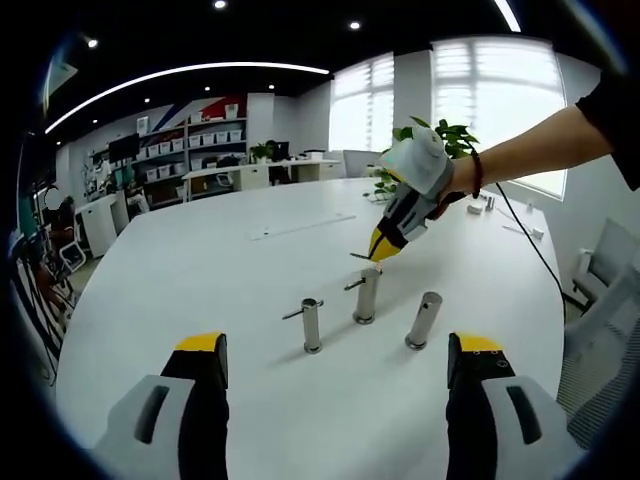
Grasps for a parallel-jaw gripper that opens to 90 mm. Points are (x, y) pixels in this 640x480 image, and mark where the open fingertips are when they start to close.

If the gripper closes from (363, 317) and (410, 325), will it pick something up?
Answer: No

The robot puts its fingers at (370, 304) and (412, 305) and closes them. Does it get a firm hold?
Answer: No

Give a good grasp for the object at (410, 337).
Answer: [[402, 317], [445, 323]]

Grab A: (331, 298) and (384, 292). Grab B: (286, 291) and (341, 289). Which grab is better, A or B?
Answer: A

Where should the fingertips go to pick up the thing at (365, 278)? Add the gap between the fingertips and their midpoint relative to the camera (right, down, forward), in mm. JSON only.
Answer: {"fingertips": [[323, 300], [390, 291]], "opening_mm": 76, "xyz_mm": [28, 58, 223]}

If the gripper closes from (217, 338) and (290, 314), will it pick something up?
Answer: No

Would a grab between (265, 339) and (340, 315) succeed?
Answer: Yes

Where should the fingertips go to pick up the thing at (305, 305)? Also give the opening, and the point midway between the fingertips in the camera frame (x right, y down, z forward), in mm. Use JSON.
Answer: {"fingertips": [[274, 349], [334, 312]], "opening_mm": 71, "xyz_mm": [-24, 79, 180]}

